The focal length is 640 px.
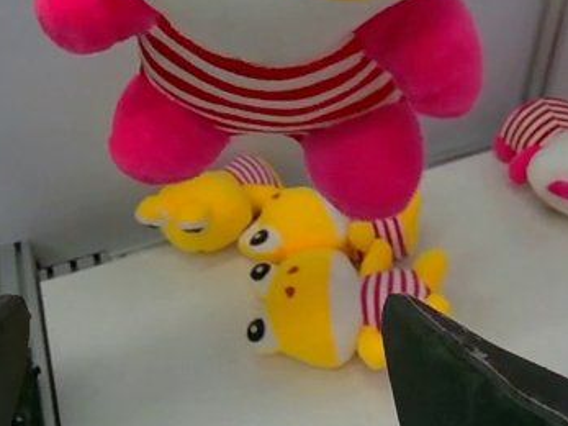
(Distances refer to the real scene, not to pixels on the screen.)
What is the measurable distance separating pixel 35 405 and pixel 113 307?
0.500 feet

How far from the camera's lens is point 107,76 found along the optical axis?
2.280ft

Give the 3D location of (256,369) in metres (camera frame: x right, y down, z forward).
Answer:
(-0.028, 0.154, 0.629)

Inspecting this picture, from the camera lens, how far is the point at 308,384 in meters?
0.615

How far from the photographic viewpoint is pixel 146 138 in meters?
0.216

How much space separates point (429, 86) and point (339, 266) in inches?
17.58

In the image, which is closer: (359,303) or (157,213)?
(359,303)

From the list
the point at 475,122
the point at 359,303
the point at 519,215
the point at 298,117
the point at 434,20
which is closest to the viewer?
the point at 434,20

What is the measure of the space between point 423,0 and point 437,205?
0.651 m

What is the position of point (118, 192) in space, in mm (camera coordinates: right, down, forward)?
(-208, -26, 792)

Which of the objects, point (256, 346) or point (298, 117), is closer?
point (298, 117)

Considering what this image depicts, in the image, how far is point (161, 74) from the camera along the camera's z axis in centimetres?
20.2

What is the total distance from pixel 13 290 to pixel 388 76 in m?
0.636

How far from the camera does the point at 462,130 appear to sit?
95.2 cm

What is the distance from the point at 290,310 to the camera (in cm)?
59.5

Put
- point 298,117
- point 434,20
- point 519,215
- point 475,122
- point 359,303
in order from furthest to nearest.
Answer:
point 475,122 > point 519,215 > point 359,303 > point 298,117 > point 434,20

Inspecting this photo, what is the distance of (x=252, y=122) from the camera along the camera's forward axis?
0.687 ft

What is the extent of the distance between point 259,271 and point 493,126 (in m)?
0.496

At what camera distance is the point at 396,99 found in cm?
20.8

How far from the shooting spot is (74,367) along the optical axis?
2.079 ft

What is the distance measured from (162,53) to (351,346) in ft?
1.469

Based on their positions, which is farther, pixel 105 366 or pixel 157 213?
pixel 157 213

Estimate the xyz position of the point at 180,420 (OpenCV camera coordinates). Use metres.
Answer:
(-0.096, 0.193, 0.588)
